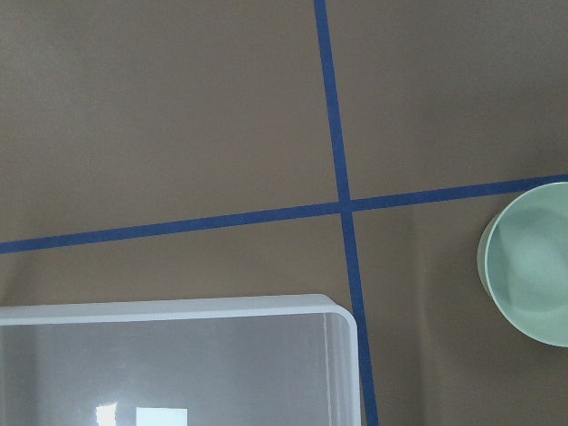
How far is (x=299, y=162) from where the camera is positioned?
14.23 inches

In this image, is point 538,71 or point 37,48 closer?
point 538,71

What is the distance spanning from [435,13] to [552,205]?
0.616 ft

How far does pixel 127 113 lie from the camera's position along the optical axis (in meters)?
0.372

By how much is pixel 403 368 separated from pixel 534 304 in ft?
0.391

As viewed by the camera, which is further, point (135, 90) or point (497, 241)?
point (135, 90)

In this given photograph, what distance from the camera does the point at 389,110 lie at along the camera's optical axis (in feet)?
1.175

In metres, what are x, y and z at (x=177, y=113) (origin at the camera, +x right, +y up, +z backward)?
(-0.093, 0.087, -0.369)

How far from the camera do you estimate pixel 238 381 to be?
0.358m

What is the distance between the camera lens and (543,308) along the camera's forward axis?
1.130ft

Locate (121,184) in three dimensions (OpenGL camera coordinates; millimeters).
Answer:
(-143, 25, -370)

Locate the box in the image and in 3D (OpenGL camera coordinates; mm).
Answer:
[175,312], at (-68, -63, -265)

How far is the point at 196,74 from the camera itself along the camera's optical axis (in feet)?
1.210

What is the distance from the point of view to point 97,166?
37.2 centimetres

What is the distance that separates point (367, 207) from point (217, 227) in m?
0.130

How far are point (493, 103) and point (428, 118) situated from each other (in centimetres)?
5.5

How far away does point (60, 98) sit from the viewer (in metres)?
0.376
